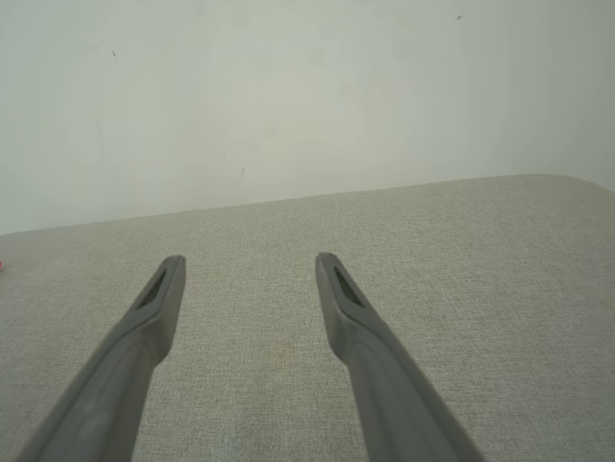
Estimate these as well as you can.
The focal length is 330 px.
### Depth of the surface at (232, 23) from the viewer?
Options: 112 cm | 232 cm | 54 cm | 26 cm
54 cm

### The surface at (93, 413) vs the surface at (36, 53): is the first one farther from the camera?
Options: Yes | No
No

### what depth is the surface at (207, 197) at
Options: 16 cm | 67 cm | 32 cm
67 cm

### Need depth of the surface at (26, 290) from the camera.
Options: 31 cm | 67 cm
31 cm

